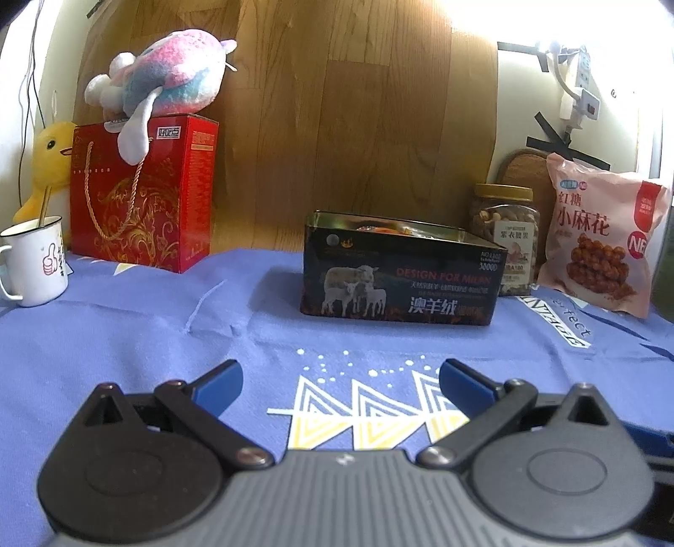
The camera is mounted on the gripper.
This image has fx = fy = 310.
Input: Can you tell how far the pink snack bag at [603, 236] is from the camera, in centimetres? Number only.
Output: 35
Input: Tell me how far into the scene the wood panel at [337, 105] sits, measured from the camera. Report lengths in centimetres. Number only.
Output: 39
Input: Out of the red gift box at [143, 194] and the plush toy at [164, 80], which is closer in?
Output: plush toy
